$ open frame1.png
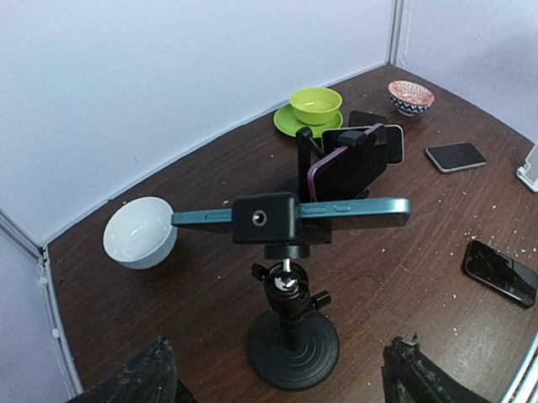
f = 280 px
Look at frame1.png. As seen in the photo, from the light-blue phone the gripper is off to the left.
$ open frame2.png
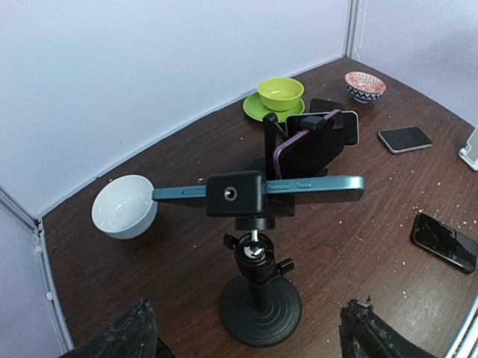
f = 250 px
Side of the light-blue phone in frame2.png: right.
